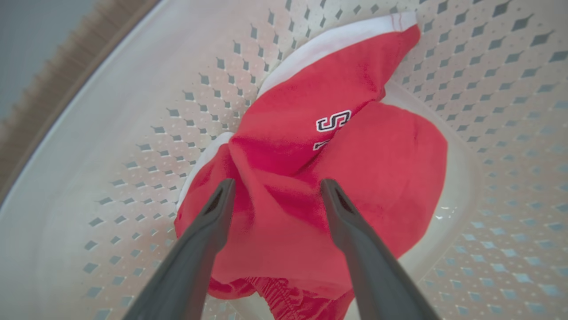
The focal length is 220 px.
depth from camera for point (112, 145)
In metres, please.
0.104 m
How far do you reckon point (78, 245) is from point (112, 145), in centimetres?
6.5 cm
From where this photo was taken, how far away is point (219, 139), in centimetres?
16.6 cm
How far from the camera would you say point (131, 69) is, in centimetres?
8.5 cm
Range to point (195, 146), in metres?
0.152 m
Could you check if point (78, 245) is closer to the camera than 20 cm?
Yep
